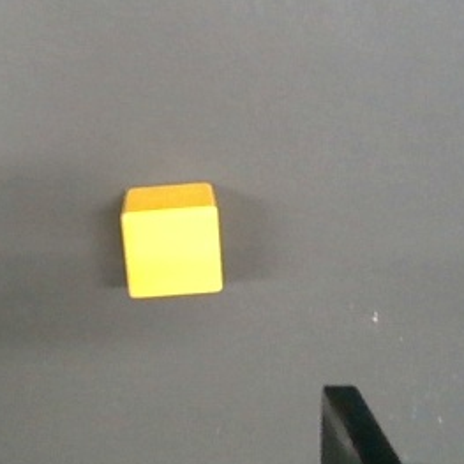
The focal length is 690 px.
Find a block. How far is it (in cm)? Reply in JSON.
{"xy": [170, 223], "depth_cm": 36.1}
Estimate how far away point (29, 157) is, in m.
0.405
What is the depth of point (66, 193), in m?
0.410
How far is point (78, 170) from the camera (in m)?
0.406
